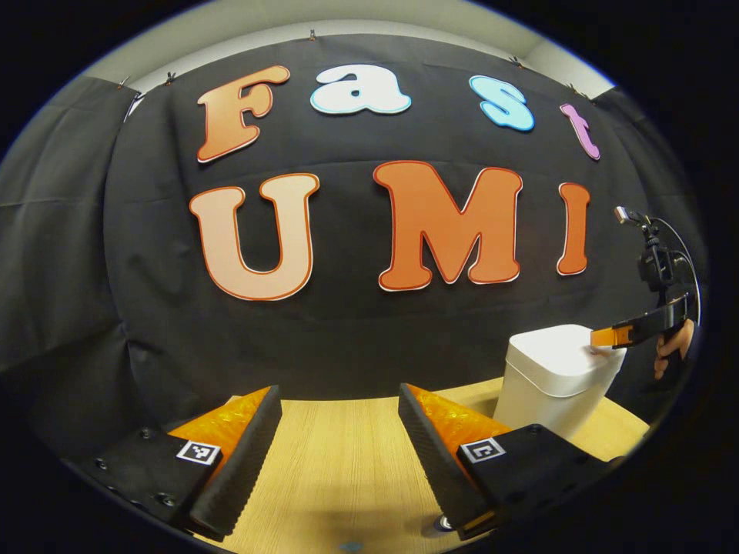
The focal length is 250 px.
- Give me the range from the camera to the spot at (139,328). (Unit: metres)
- The depth is 0.371 metres.
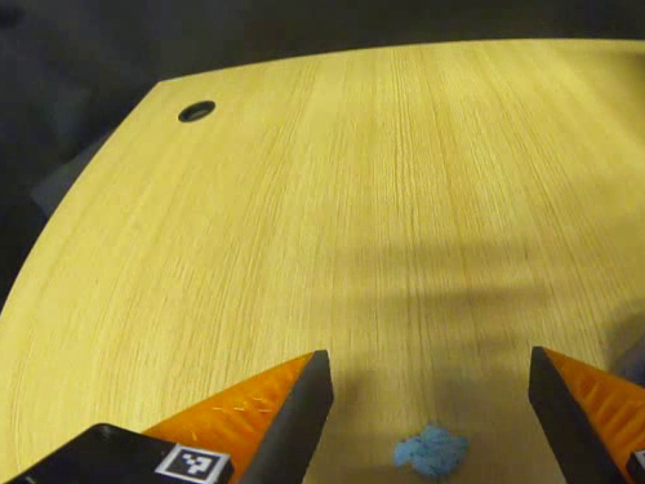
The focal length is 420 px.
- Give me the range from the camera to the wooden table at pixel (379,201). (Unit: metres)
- The depth is 0.289 metres.
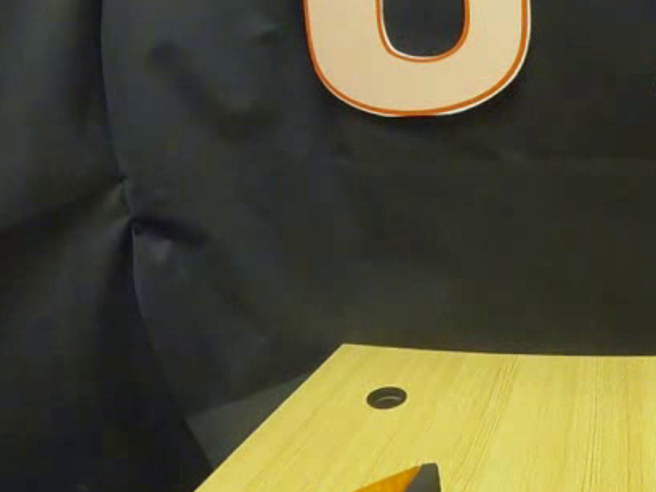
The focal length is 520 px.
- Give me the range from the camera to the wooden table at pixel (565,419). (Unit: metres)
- The depth is 0.495 metres.
